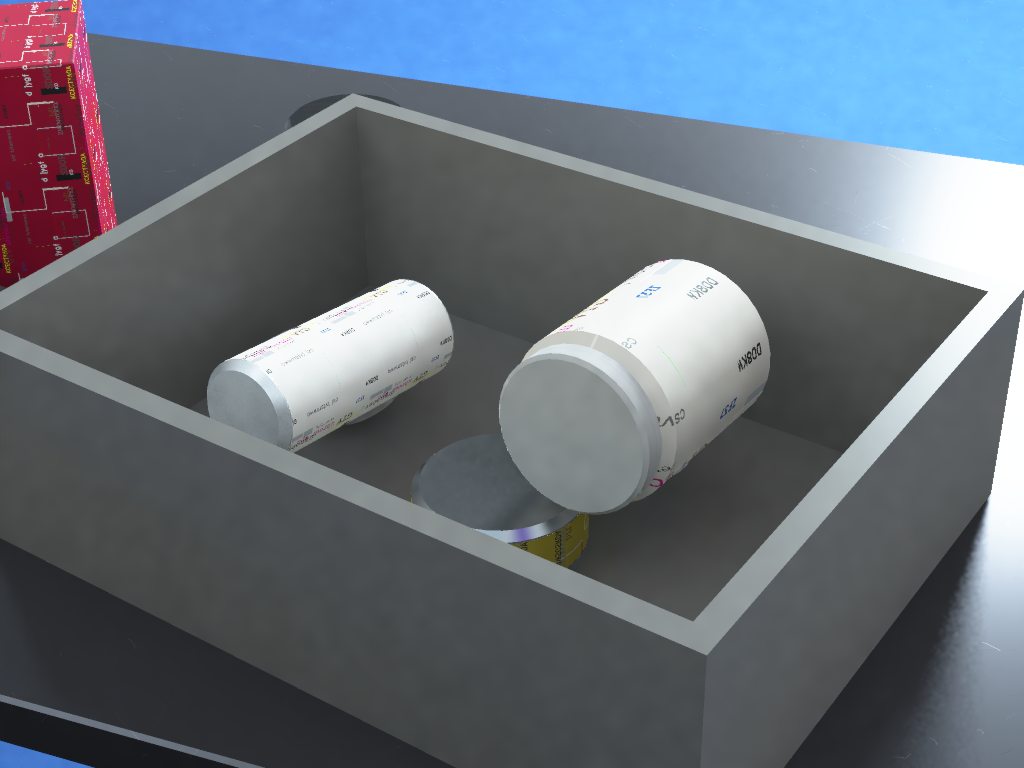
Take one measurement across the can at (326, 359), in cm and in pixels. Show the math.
Real span: about 5.2 cm
Endpoints: (308, 321), (354, 418)
Apparent span = sqrt((354 - 308)^2 + (418 - 321)^2) = 107 px
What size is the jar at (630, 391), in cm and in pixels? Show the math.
Real span: about 13.6 cm
Endpoints: (520, 469), (753, 306)
Apparent span = sqrt((753 - 520)^2 + (469 - 306)^2) = 284 px
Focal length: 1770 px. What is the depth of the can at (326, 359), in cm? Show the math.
Depth = focal length * real span / apparent span = 1770 * 5.2 / 107 = 86.0 cm
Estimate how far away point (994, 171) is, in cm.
118.1
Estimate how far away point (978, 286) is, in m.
0.824
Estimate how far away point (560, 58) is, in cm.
294.8
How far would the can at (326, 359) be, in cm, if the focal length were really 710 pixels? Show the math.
Depth = focal length * real span / apparent span = 710 * 5.2 / 107 = 34.5 cm
